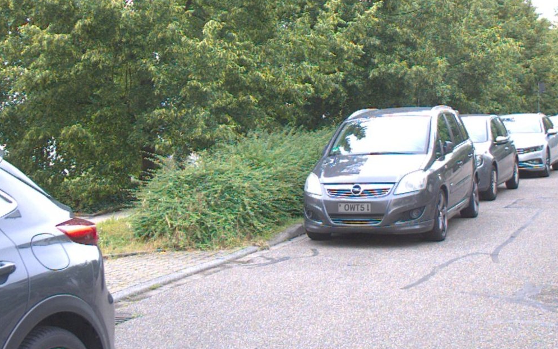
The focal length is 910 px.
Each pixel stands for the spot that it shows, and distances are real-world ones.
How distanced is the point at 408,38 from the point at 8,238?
2218 centimetres

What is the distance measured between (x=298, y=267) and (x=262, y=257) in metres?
0.92

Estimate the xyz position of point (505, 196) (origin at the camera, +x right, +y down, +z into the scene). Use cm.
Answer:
(409, 36, 1696)

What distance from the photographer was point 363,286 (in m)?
8.32

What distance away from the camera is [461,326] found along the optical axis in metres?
6.78

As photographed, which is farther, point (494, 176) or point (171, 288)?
point (494, 176)

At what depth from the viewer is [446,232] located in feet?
37.5

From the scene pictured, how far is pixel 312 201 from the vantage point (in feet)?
36.4

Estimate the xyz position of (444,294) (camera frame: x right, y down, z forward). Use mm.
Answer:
(1393, 960, 7934)

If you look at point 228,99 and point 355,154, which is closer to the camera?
point 355,154

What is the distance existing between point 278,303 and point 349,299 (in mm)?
603

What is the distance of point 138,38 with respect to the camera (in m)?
14.3

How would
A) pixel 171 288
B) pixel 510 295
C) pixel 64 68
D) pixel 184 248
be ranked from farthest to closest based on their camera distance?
pixel 64 68 > pixel 184 248 > pixel 171 288 > pixel 510 295

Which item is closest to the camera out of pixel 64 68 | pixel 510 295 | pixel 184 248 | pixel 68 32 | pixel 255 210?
pixel 510 295

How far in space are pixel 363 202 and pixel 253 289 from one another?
2.76 m

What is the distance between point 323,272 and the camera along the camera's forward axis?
30.5 ft

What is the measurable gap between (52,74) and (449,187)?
626cm

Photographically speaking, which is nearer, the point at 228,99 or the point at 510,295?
the point at 510,295

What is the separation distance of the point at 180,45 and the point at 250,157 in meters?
2.61

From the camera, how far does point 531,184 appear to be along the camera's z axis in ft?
63.5

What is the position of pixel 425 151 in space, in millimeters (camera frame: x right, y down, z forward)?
(1828, -283, 11618)

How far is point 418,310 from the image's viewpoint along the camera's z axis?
725 centimetres

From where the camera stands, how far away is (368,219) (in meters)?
11.0
